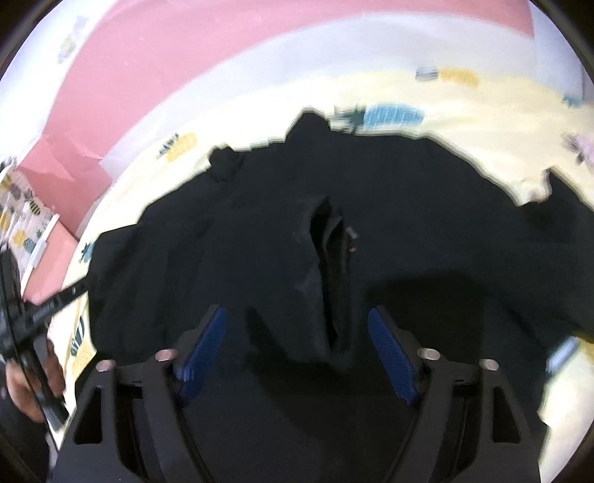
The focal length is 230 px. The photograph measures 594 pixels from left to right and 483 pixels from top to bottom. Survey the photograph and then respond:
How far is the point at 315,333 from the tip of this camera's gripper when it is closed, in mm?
22

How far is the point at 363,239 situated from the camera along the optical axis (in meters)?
0.172

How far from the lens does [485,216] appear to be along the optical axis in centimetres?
13.1

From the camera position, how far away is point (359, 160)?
0.212m

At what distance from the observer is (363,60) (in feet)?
1.277

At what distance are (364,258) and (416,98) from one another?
363 millimetres

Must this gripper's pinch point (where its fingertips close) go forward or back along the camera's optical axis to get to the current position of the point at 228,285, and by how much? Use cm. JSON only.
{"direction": "forward", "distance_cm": 4.9}

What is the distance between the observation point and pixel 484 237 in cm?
12.3

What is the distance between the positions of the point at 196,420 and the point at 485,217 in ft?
0.887

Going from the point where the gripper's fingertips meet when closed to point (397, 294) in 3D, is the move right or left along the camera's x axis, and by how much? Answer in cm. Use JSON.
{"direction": "right", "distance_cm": 6.7}

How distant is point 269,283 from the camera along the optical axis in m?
0.167

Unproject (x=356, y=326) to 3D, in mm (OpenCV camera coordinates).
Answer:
(39, 49, 138)

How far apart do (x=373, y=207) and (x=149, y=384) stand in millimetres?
189

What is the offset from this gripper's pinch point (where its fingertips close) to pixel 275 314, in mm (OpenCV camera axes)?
(-15, 9, 26)

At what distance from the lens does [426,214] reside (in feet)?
0.516

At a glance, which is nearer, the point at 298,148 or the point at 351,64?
the point at 298,148

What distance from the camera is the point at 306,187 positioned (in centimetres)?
22.1

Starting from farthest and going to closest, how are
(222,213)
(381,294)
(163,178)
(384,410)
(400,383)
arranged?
(163,178)
(222,213)
(381,294)
(384,410)
(400,383)

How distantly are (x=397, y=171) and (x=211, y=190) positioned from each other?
222 millimetres

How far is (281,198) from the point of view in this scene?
0.226m

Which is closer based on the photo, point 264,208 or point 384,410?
point 384,410

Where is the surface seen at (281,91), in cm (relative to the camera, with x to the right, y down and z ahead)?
(-3.4, -38.8, 46.4)

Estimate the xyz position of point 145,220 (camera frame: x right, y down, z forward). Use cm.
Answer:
(-24.1, -4.9, 31.0)

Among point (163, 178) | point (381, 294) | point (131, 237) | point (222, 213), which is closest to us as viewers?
point (381, 294)

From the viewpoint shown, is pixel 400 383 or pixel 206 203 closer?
pixel 400 383

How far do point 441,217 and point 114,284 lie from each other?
1.174ft
